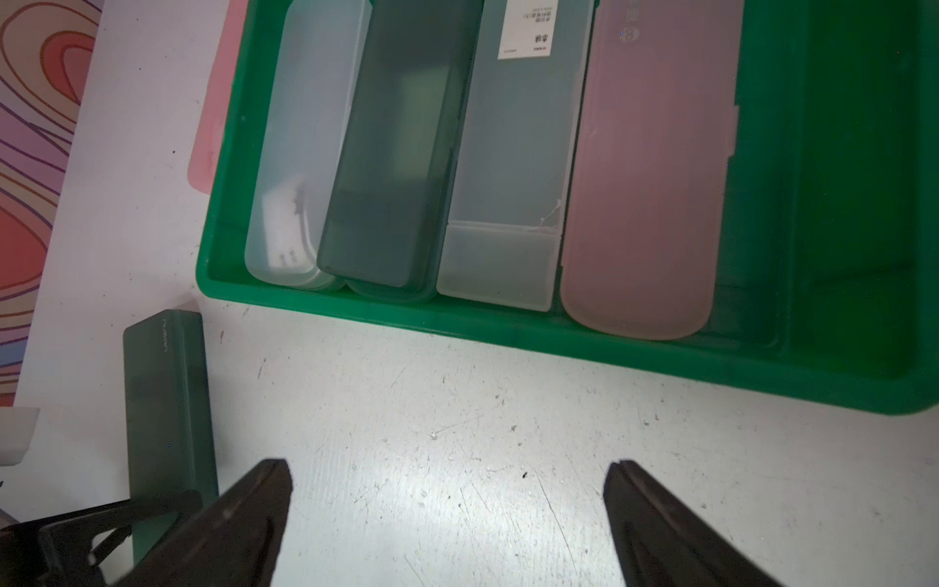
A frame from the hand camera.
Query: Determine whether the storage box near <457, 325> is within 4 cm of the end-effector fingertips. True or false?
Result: false
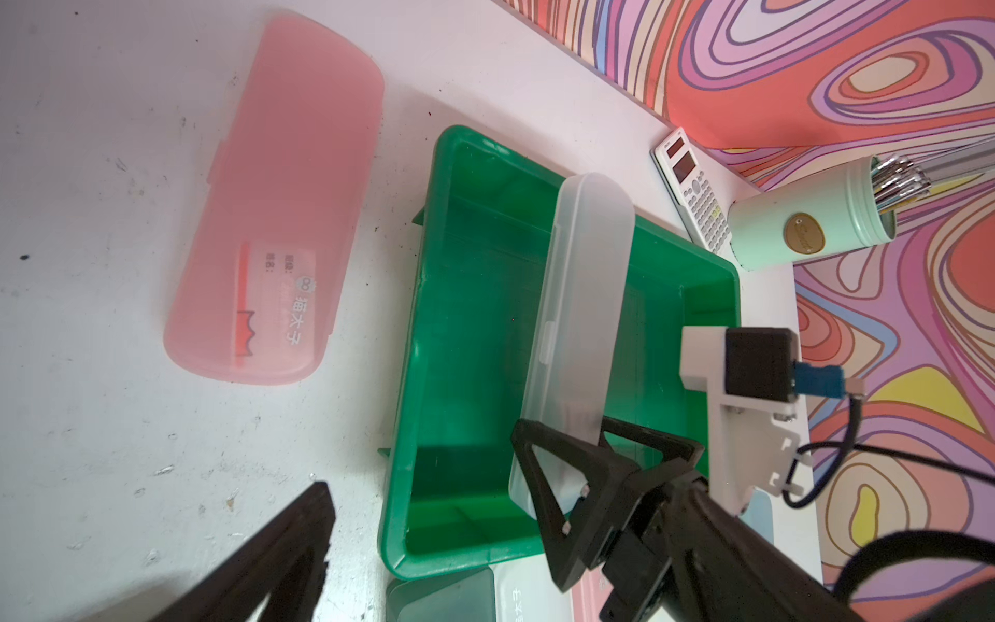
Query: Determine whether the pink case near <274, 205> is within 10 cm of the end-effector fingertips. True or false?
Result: false
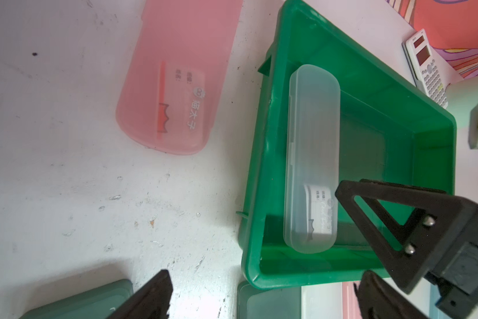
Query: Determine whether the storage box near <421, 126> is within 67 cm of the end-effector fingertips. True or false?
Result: true
